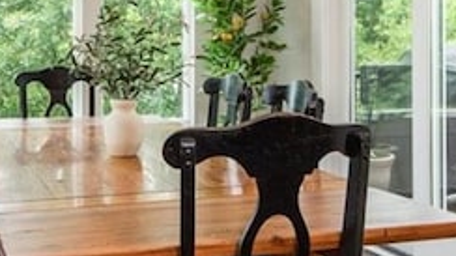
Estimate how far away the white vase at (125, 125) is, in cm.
275.6
